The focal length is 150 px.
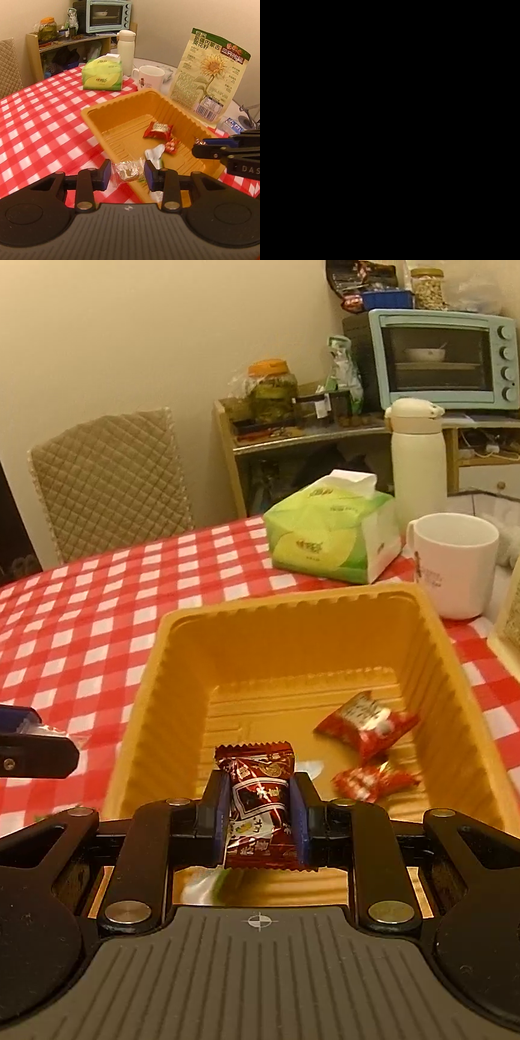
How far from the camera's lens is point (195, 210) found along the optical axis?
0.054m

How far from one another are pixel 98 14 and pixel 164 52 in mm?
649

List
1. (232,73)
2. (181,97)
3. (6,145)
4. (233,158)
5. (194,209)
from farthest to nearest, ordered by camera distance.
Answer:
(181,97)
(232,73)
(6,145)
(233,158)
(194,209)

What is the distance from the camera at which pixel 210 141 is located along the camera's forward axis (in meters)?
0.183

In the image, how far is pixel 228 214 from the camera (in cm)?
4.5

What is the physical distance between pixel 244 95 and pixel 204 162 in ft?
2.633

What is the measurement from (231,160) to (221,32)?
39.76 inches

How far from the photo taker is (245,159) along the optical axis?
10.8cm

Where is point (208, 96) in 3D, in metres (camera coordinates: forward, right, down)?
(0.384, 0.229, -0.098)

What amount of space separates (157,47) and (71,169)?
3.988ft

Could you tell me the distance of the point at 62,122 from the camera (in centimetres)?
36.7

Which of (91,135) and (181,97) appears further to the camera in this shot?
(181,97)

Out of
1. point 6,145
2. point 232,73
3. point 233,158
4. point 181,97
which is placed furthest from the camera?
point 181,97

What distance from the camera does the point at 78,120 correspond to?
0.380m

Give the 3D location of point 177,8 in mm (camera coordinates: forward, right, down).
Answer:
(797, 357, -898)

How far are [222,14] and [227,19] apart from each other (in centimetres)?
4.2

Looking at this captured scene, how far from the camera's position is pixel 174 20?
873 millimetres

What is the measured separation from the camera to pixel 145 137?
35.7cm

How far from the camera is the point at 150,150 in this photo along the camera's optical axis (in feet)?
1.015

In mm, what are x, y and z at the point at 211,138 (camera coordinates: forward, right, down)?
(189, 116, 13)

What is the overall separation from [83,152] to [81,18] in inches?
44.89

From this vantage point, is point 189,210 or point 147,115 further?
point 147,115
